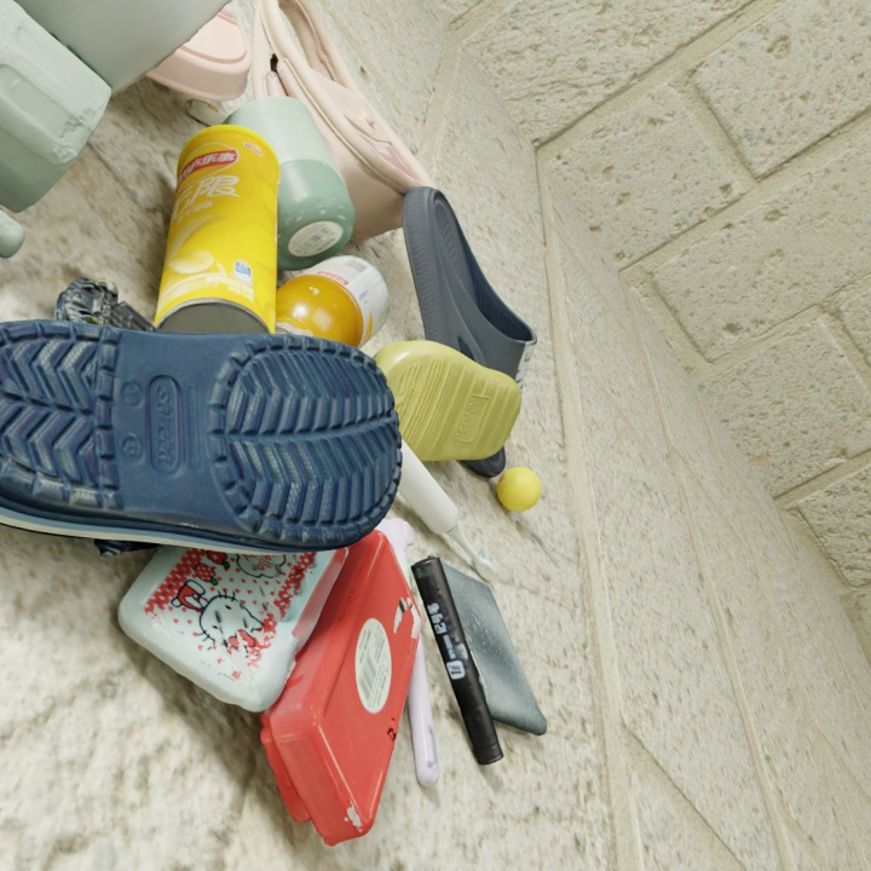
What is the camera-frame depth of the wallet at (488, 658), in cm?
77.7
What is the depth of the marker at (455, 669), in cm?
69.5
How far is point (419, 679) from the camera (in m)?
0.670
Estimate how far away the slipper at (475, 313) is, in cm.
96.8
